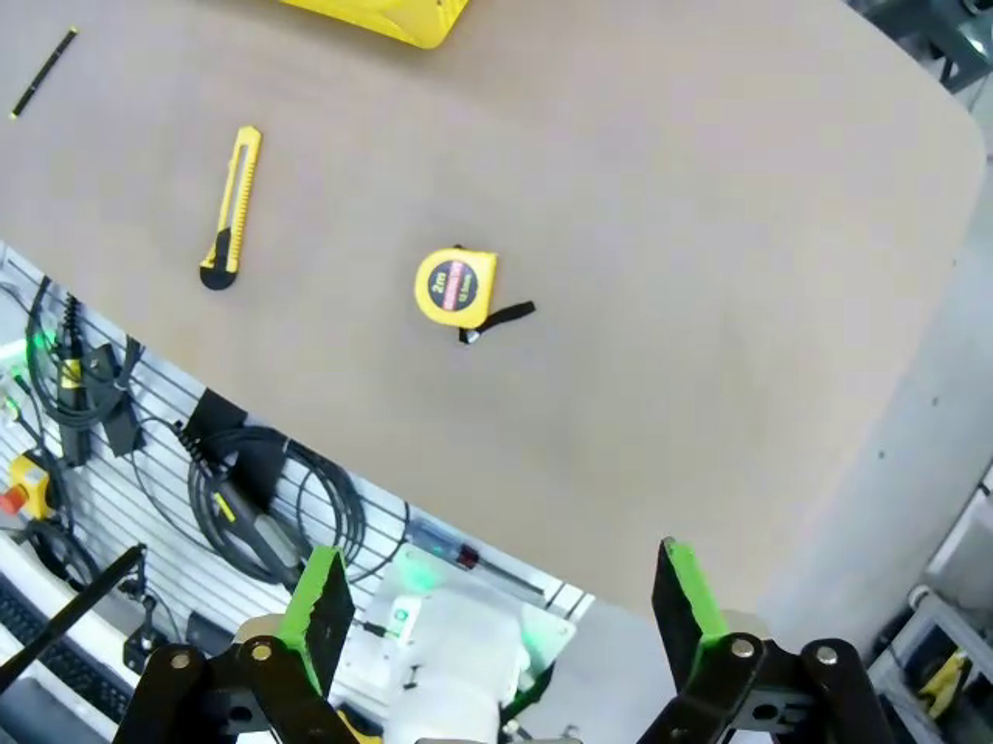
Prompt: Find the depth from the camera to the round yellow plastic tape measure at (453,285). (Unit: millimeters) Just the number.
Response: 419

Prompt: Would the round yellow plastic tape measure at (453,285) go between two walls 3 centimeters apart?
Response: No.

